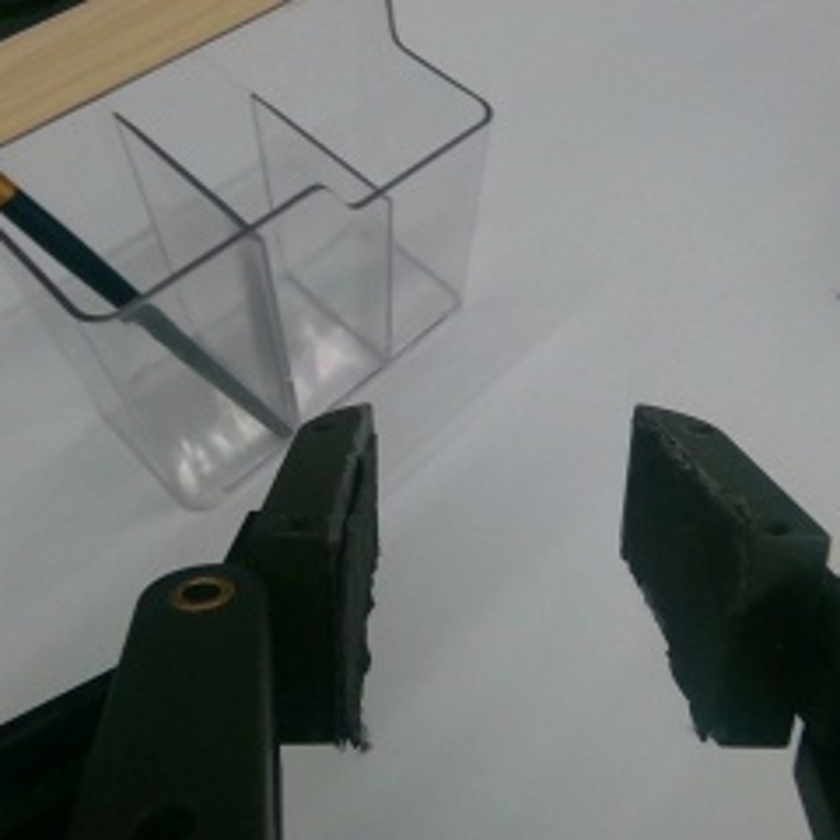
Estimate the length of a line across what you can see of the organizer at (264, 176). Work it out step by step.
True size ≈ 11.1 cm
Edges: (153, 76), (379, 370)
Apparent size = √((379 − 153)² + (370 − 76)²) = 371 px
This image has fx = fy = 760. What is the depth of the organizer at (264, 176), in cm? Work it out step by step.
Distance from the camera = focal length × true size / apparent size = 760 × 11.1 / 371 = 22.7 cm
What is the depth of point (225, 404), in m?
0.21
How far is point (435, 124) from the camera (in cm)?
23.1
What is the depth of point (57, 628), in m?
0.22
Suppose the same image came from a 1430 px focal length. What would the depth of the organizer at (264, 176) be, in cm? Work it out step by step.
Distance from the camera = focal length × true size / apparent size = 1430 × 11.1 / 371 = 42.8 cm
